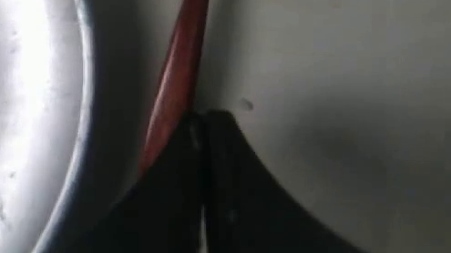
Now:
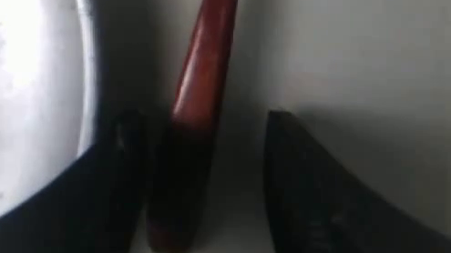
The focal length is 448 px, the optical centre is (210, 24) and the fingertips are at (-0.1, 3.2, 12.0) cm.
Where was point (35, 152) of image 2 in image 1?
[40, 138]
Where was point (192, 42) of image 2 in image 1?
[170, 48]
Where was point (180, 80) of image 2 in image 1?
[161, 75]
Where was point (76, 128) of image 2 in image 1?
[76, 116]
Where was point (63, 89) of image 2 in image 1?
[64, 85]
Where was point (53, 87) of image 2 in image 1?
[56, 84]
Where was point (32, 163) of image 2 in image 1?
[38, 147]
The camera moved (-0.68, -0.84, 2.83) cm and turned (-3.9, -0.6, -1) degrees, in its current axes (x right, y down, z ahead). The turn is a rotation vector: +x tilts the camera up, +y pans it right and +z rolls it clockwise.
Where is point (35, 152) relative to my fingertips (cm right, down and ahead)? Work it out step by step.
Same point in image 1: (40, 138)
Lens distortion: small
Without the rotation = (40, 138) rotated by (3.9, 0.6, 1) degrees = (46, 103)
Shift in y = 103 - 152 = -49 px
Pixels from centre = 103 - 24 = 79 px
Depth = (focal length * move down - pixels from centre * move ahead) / shift = (448 * (-0.84) - 79 * 2.83) / (-49) = (-376.32 - 223.57) / (-49) = -599.89 / (-49) = 12.2 cm
Right of the camera = (x - centre x) * depth / focal length = (35 - 210) * 12.2 / 448 = -4.8 cm
Down from the camera = (y - centre y) * depth / focal length = (152 - 24) * 12.2 / 448 = 3.5 cm
Offset = (right, down, depth) - fingertips = (-4.8, 3.5, 12.2) - (-0.1, 3.2, 12.0) = (-4.7, 0.3, 0.2) cm
Between the fingers? maybe
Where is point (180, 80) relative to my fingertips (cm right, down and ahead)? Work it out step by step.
Same point in image 1: (161, 75)
Lens distortion: small
Without the rotation = (161, 75) rotated by (3.9, 0.6, 1) degrees = (165, 43)
Shift in y = 43 - 80 = -37 px
Pixels from centre = 43 - 24 = 19 px
Depth = (focal length * move down - pixels from centre * move ahead) / shift = (448 * (-0.84) - 19 * 2.83) / (-37) = (-376.32 - 53.77) / (-37) = -430.09 / (-37) = 11.6 cm
Right of the camera = (x - centre x) * depth / focal length = (180 - 210) * 11.6 / 448 = -0.8 cm
Down from the camera = (y - centre y) * depth / focal length = (80 - 24) * 11.6 / 448 = 1.4 cm
Offset = (right, down, depth) - fingertips = (-0.8, 1.4, 11.6) - (-0.1, 3.2, 12.0) = (-0.7, -1.8, -0.4) cm
Between the fingers? maybe
